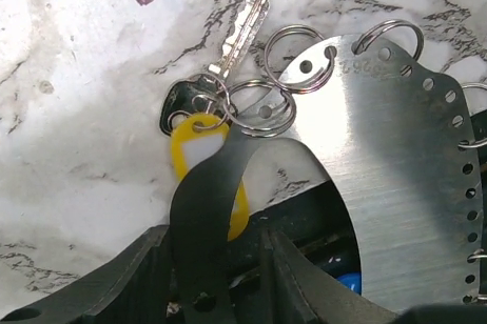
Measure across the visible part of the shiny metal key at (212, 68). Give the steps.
Actual span ~ 5.4 cm
Edges: (161, 129), (269, 3)
Span in the image = sqrt((269 - 161)**2 + (129 - 3)**2) = 166 px
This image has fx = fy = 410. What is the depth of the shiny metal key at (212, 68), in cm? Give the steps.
Distance from the camera = focal length * actual span / span in the image = 410 * 5.4 / 166 = 13.3 cm
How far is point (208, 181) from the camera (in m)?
0.15
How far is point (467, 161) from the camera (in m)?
0.15
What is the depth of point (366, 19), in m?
0.14
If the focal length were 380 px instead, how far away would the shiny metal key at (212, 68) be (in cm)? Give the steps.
Distance from the camera = focal length * actual span / span in the image = 380 * 5.4 / 166 = 12.4 cm
